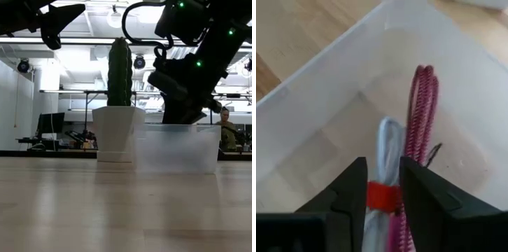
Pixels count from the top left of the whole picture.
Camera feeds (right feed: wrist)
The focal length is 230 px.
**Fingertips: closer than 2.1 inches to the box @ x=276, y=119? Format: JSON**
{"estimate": false}

